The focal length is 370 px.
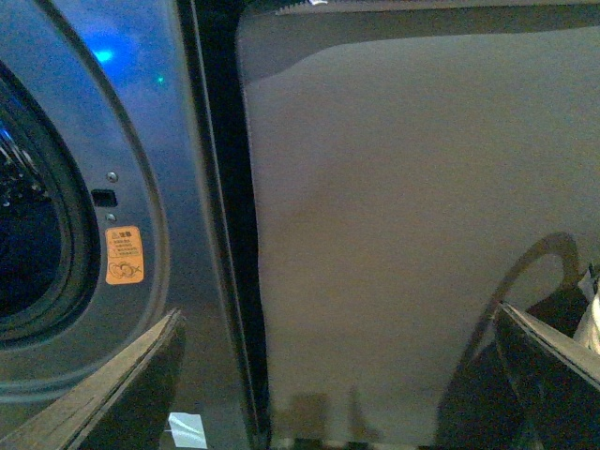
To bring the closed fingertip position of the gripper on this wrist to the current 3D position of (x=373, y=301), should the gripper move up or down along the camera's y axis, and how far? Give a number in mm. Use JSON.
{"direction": "down", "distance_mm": 47}

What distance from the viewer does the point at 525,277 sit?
333 millimetres

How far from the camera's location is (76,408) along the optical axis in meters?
0.064

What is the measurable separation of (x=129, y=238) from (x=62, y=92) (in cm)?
12.5

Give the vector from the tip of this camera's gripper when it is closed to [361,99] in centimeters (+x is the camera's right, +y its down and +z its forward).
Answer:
(3.6, -11.5, 16.6)

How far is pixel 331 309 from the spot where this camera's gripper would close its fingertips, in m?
0.281

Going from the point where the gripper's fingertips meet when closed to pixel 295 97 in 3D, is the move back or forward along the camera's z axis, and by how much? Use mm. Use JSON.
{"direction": "forward", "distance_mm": 171}

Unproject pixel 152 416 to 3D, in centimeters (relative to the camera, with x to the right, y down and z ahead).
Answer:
(-3.3, 4.2, 8.3)

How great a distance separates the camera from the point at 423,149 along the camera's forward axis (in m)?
0.281

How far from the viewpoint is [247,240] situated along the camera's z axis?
0.363m

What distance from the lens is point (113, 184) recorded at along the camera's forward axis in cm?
30.1

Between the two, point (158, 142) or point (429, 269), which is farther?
point (429, 269)

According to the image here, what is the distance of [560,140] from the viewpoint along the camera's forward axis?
10.70 inches

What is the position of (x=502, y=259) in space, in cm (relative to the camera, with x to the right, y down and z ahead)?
(17.7, 2.6, 32.4)

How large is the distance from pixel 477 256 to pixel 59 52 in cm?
35.6

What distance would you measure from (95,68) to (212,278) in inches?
7.43

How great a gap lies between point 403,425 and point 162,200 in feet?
1.276

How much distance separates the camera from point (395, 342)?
386 mm

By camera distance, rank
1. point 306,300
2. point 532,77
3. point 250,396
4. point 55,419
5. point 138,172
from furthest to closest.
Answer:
point 250,396, point 306,300, point 138,172, point 532,77, point 55,419

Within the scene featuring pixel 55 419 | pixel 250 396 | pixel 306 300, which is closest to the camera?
pixel 55 419

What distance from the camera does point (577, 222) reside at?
0.996 ft

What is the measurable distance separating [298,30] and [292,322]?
27.2 cm

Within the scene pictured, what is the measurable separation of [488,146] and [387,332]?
203 mm

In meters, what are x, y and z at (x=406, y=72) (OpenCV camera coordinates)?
(0.073, -0.108, 0.255)

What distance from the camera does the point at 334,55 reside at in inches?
10.02

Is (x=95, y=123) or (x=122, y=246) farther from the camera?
(x=122, y=246)

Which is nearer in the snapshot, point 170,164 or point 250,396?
point 170,164
